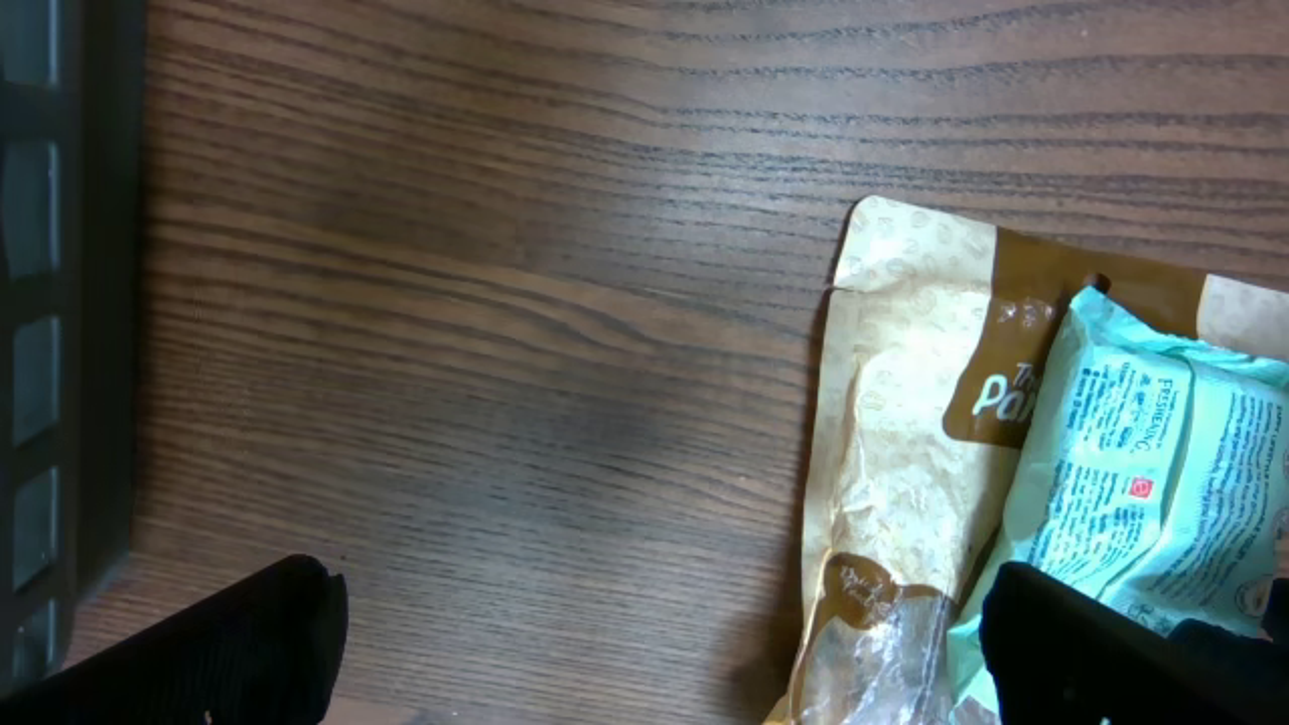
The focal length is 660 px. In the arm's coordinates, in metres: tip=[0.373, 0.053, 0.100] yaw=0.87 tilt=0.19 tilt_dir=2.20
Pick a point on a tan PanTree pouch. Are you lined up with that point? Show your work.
Tan PanTree pouch: at (955, 288)
Where the gripper would land: (626, 380)
Error right in the image: about 0.094 m
Error up in the image: about 0.030 m
Image right, in the arm's axes = (cos(yaw), sin(yaw)) = (cos(0.87), sin(0.87)) = (0.645, 0.764)
Image up, in the arm's axes = (-sin(yaw), cos(yaw)) = (-0.764, 0.645)
Move = error right * image right + error up * image up = 0.094 * (0.645, 0.764) + 0.030 * (-0.764, 0.645) = (0.038, 0.091) m
New position = tip + move = (0.373, 0.053) + (0.038, 0.091) = (0.411, 0.144) m
Length of the move = sqrt(0.038^2 + 0.091^2) = 0.099 m
Lined up (within 0.02 m)? 0.099 >= 0.02, so no
